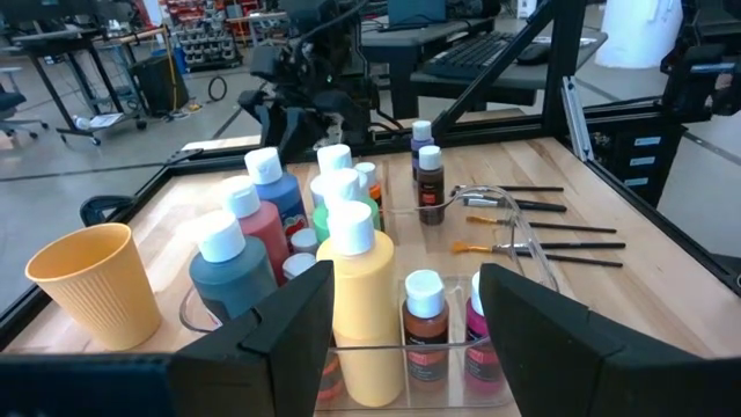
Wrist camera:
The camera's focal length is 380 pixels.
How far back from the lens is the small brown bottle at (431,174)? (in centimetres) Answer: about 45.6 centimetres
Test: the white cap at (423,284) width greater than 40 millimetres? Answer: no
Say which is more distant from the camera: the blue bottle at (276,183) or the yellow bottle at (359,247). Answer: the blue bottle
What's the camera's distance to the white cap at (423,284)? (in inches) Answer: about 10.1 inches
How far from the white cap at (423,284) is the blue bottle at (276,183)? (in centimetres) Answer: about 15.1 centimetres
